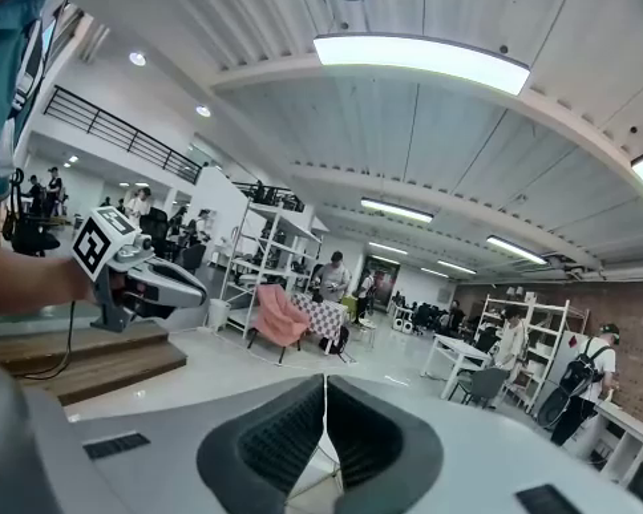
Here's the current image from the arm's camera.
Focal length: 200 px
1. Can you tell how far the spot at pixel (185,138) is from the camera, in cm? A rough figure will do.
approx. 794 centimetres
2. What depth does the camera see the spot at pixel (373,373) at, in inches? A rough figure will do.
approx. 120 inches
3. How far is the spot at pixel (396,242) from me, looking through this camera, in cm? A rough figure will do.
approx. 677 centimetres
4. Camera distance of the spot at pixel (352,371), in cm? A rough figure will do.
approx. 297 centimetres
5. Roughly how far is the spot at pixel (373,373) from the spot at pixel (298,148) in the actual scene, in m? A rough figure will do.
approx. 4.19 metres
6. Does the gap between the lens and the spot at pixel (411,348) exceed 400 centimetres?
yep
